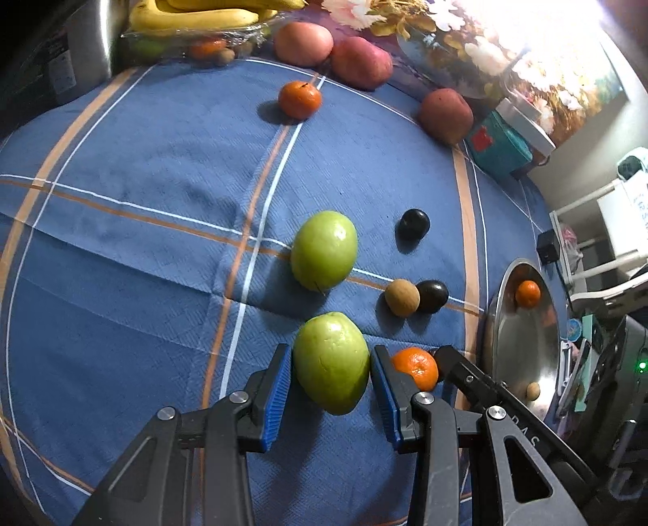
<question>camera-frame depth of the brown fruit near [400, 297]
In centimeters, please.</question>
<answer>16.6 centimeters</answer>
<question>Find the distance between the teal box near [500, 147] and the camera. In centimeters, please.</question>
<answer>25.7 centimeters</answer>
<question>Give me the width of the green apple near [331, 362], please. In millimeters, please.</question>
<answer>38 millimeters</answer>
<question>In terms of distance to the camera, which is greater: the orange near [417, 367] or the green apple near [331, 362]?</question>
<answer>the orange</answer>
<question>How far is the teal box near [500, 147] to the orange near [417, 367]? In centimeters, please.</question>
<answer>33.9 centimeters</answer>
